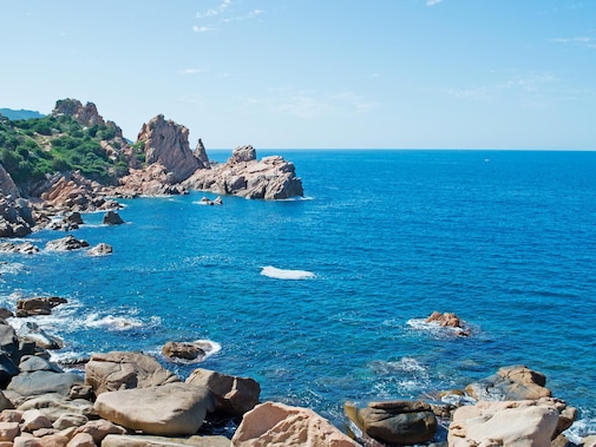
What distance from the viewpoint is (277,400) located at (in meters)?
36.6

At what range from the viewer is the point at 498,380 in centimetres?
3836

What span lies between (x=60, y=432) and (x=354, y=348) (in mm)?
26314

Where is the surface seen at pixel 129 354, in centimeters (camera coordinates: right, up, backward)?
(-1007, -782, -3451)

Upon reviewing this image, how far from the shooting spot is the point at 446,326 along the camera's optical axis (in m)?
49.5

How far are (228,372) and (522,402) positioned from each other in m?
20.2

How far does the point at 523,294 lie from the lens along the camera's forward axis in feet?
195

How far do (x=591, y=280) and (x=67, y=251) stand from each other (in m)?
65.8

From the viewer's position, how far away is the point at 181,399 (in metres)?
25.9

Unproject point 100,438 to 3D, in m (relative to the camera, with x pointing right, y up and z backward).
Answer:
(-7.89, -8.60, -23.15)

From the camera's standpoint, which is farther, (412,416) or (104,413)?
(412,416)

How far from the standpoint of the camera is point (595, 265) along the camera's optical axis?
233ft

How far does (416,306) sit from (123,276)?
1306 inches

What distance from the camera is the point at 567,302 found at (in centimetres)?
5669

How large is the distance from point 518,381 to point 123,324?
31.9m

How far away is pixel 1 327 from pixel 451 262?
52.5 m

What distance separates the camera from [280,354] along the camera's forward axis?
44155 mm

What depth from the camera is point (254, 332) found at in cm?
4881

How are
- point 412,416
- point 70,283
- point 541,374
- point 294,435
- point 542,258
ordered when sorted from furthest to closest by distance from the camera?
point 542,258 → point 70,283 → point 541,374 → point 412,416 → point 294,435

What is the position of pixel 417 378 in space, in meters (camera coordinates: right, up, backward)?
(8.24, -10.70, -39.99)

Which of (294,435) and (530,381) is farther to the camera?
(530,381)

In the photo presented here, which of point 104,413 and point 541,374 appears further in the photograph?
point 541,374

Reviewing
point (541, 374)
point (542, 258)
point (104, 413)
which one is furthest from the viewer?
point (542, 258)
